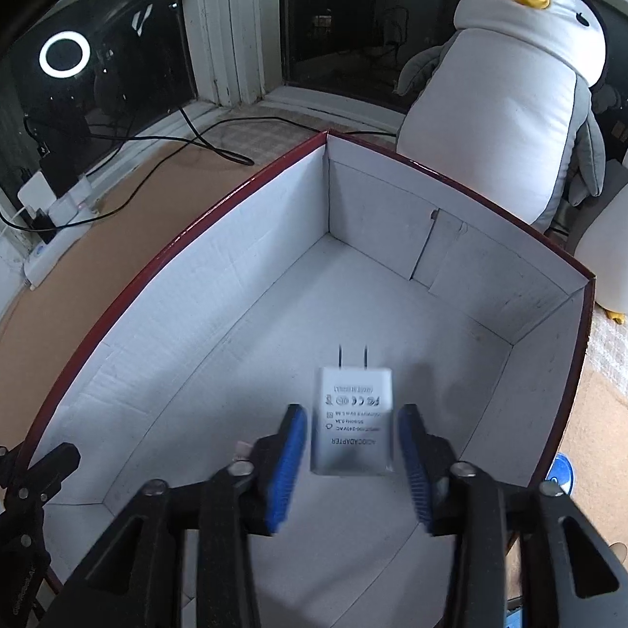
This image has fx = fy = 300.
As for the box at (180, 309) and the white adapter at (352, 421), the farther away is the box.
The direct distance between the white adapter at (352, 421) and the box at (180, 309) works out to 11.4 cm.
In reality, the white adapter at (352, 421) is 3.1 cm wide.
